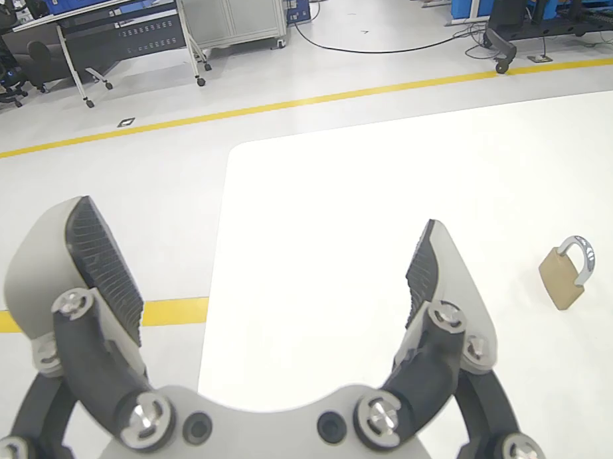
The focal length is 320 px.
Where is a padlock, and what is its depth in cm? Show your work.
Position in the image: (564, 274)
Endpoints: (548, 254), (584, 285)
Size in pixels = √((584 - 548)² + (285 - 254)²) = 48 px
True size ≈ 3.8 cm
Depth = focal length · true size / size in pixels = 320 · 3.8 / 48 = 25.3 cm
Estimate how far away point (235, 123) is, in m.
2.08
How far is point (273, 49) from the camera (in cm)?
299.4
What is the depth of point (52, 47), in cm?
311.9
